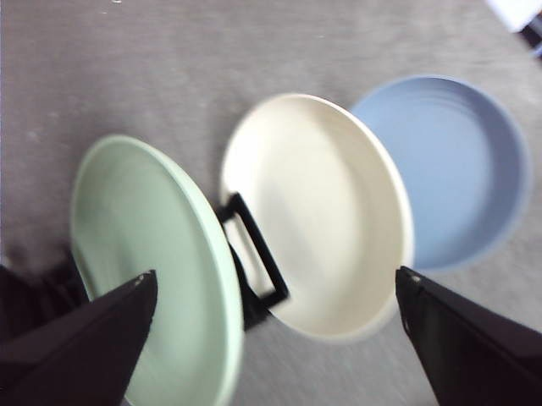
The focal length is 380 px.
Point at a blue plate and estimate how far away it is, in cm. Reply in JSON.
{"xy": [454, 169], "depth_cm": 39.1}
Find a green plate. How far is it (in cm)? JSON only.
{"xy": [157, 220], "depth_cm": 26.7}
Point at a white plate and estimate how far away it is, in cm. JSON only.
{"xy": [317, 212], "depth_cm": 33.3}
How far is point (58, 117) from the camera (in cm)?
41.5
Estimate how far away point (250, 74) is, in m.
0.526
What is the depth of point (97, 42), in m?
0.470
